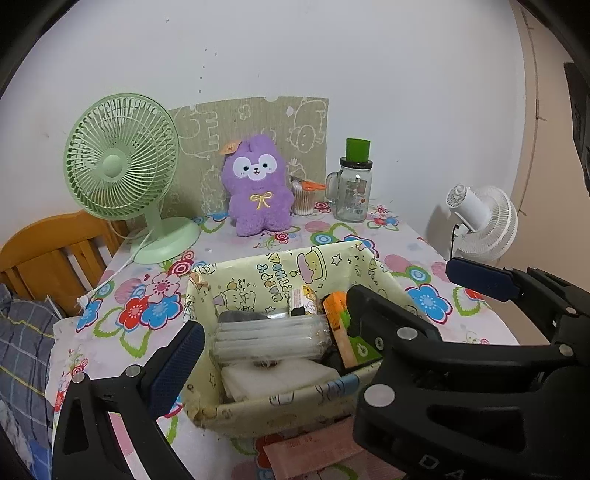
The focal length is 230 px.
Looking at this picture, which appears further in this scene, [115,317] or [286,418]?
[115,317]

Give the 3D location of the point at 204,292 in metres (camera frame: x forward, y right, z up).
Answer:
(0.220, -0.097, -0.035)

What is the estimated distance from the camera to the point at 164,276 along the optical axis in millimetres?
352

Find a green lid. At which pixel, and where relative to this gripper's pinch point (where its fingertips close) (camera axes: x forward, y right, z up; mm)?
(357, 150), offset (287, 125, 256)

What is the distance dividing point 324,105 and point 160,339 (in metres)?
0.58

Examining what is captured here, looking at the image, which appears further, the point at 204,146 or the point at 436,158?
the point at 436,158

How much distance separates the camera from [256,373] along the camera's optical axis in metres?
0.17

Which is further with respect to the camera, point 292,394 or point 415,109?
point 415,109

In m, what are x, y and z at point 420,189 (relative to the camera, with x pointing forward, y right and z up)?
(0.661, 0.415, 0.233)

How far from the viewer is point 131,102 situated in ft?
0.66

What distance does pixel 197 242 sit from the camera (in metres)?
0.44

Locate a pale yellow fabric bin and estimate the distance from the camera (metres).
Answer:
(207, 295), 0.225 metres

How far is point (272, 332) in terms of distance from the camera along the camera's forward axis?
0.19 metres

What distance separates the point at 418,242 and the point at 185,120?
0.59m

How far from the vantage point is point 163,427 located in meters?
0.16

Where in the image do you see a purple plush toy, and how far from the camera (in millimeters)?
(258, 190), 426 millimeters

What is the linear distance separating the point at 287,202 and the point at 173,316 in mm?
308

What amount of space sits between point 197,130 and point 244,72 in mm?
172

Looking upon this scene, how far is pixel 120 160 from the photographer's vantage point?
229 mm

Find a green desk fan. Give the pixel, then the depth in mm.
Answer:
(122, 166), 236 mm

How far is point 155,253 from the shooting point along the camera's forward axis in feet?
1.26
